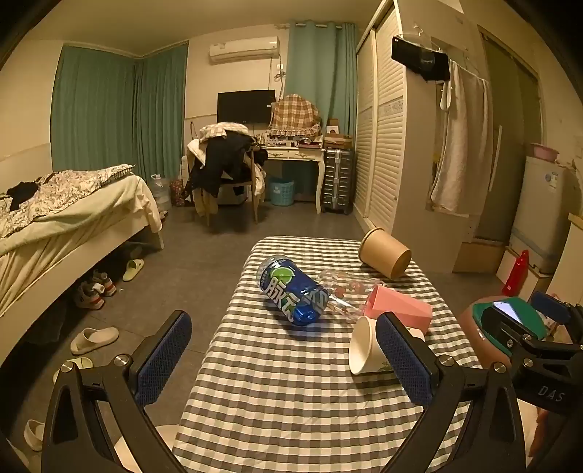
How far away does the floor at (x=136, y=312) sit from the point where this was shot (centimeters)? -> 97.0
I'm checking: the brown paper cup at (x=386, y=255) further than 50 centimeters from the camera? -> nope
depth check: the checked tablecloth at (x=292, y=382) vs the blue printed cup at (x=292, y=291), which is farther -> blue printed cup
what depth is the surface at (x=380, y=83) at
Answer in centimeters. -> 140.1
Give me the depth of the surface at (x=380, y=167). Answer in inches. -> 63.6
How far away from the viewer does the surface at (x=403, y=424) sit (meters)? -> 0.163
